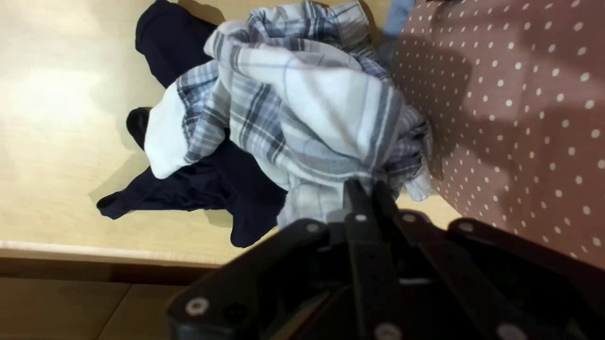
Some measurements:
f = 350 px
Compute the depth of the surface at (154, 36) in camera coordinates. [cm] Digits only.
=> 37.3
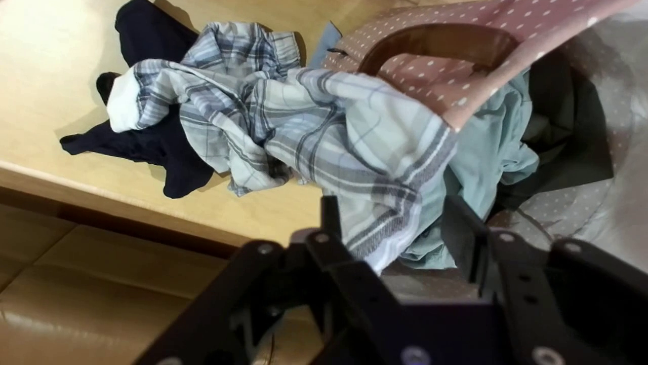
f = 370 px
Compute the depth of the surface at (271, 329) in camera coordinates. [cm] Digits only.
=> 11.8
